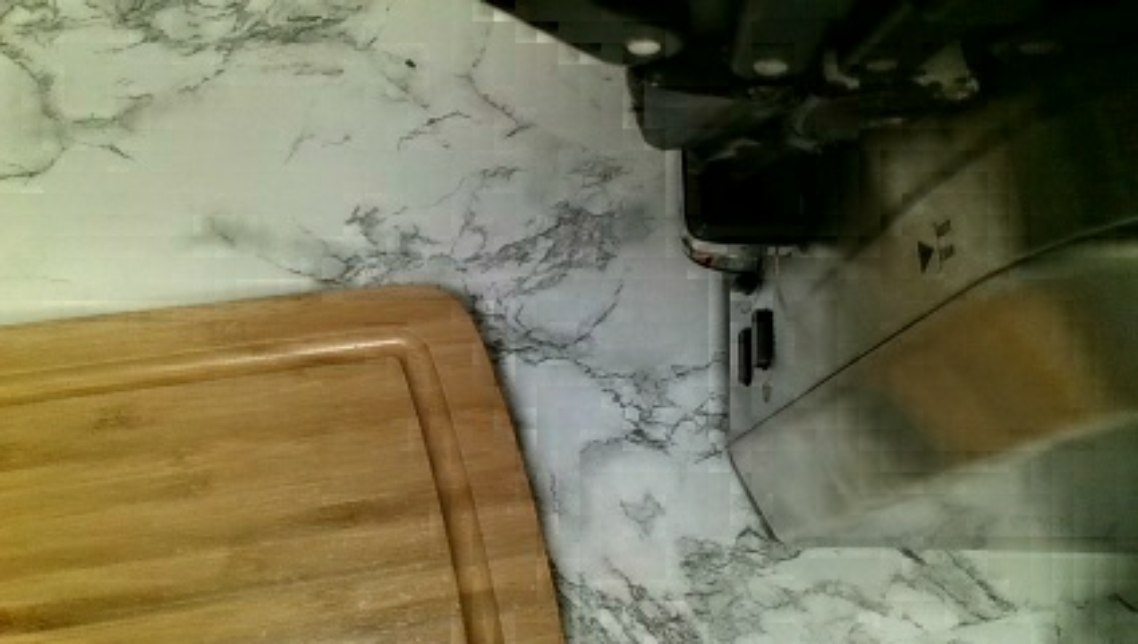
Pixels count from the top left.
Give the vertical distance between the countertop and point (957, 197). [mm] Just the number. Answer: 151
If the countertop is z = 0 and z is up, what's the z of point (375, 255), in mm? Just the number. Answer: 0
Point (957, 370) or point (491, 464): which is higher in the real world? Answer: point (957, 370)
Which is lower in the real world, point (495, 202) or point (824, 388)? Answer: point (495, 202)
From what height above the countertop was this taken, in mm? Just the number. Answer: 264
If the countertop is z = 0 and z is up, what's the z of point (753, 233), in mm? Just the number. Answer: 85
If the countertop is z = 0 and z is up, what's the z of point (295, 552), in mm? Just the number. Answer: 19
